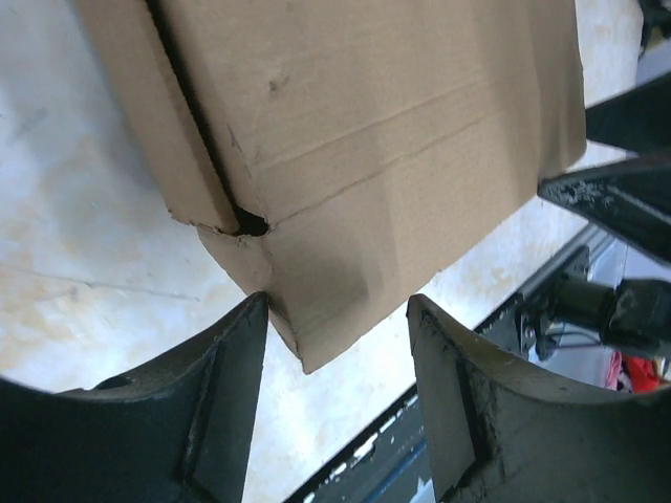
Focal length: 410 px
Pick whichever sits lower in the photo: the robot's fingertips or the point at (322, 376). the point at (322, 376)
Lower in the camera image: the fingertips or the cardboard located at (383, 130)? the fingertips
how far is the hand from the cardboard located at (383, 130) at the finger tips 0.06 metres
